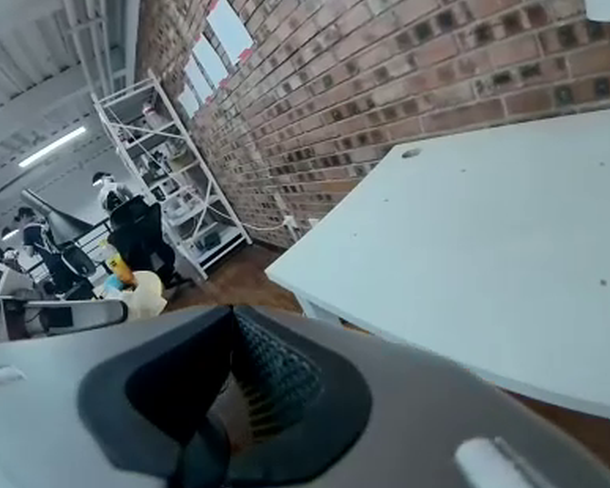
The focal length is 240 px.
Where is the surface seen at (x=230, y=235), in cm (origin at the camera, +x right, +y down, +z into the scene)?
(-77.4, -7.6, 244.8)

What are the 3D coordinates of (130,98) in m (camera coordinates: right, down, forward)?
(-1.541, -1.299, 1.480)

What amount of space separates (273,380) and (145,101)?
2.594 meters

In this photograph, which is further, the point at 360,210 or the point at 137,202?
the point at 137,202

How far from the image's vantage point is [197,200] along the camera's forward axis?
2190 millimetres

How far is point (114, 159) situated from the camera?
3.018m

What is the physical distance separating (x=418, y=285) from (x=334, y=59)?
740mm

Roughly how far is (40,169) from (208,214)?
3.258 meters

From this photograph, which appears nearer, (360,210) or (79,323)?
(79,323)

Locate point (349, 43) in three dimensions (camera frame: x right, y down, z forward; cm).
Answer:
(18.0, -60.3, 59.6)

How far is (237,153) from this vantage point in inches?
59.90

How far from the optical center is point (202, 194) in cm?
232.2

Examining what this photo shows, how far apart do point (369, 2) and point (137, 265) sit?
2104 mm

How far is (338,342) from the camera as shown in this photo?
8.6 cm

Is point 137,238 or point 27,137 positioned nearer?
point 137,238

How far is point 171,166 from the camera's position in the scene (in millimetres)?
1824

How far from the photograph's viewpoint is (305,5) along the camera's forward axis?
21.82 inches

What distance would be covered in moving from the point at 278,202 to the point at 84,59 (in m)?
2.499

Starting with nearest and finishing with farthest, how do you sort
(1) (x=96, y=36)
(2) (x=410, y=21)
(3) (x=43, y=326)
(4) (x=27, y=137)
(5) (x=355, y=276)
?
1. (3) (x=43, y=326)
2. (5) (x=355, y=276)
3. (2) (x=410, y=21)
4. (1) (x=96, y=36)
5. (4) (x=27, y=137)

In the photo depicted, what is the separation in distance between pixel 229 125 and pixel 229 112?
0.106 m

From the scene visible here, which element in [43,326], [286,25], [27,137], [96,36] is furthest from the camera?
[27,137]

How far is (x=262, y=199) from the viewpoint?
5.617ft

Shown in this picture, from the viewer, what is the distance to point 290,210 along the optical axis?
1531 mm
